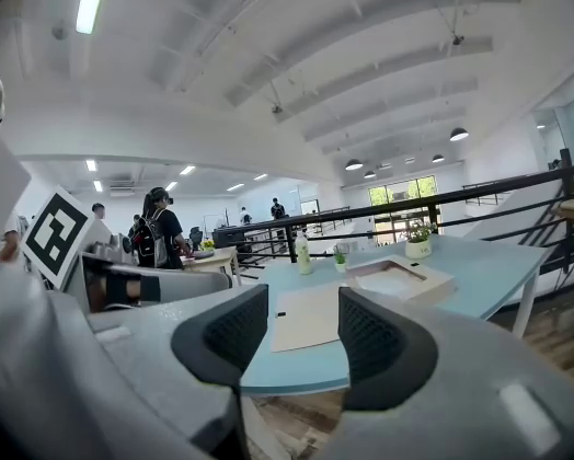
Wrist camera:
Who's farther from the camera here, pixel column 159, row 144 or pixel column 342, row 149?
pixel column 342, row 149

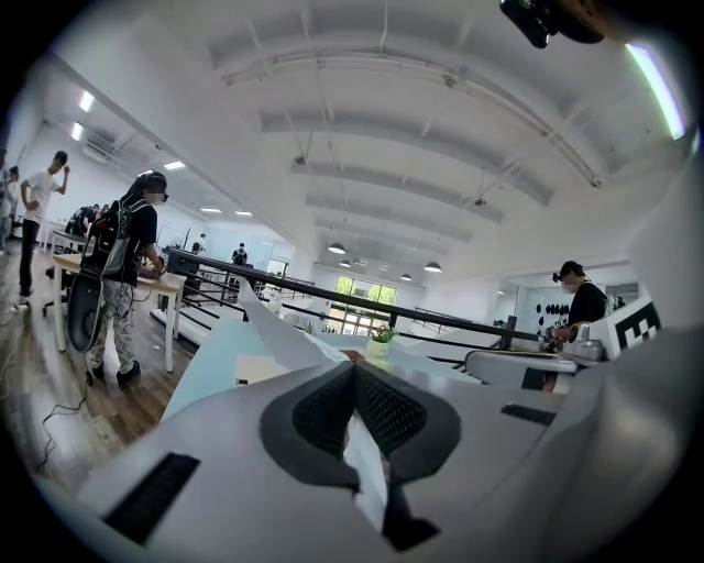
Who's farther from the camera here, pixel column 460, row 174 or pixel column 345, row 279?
pixel column 345, row 279

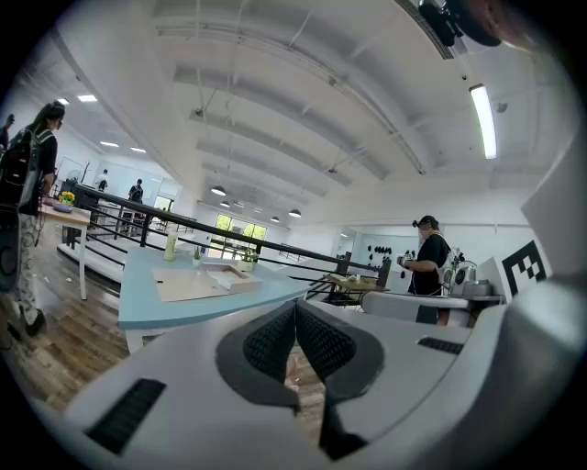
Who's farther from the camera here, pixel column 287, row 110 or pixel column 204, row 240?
pixel column 204, row 240

